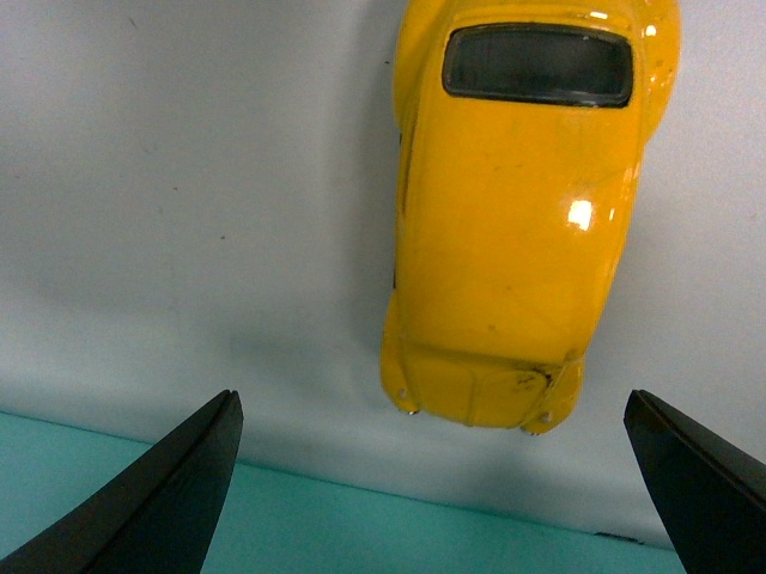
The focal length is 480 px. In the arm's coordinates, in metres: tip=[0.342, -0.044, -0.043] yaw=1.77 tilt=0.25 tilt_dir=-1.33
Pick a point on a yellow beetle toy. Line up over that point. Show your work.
Yellow beetle toy: pixel (530, 104)
Where the gripper would land: (424, 394)
Offset right in the picture ≈ 0.011 m
Offset up in the picture ≈ 0.059 m
Picture right, in the arm's axes = (cos(yaw), sin(yaw)) = (cos(1.77), sin(1.77)) = (-0.198, 0.980)
Picture up, in the arm's axes = (-sin(yaw), cos(yaw)) = (-0.980, -0.198)
Move = offset right × picture right + offset up × picture up = 0.011 × (-0.198, 0.980) + 0.059 × (-0.980, -0.198) = (-0.060, -0.001) m
New position = tip + move = (0.342, -0.044) + (-0.060, -0.001) = (0.282, -0.045) m
Distance to move = √((-0.060)² + (-0.001)²) = 0.060 m
Lined up before the move (within 0.02 m)? 0.060 ≥ 0.02, so no
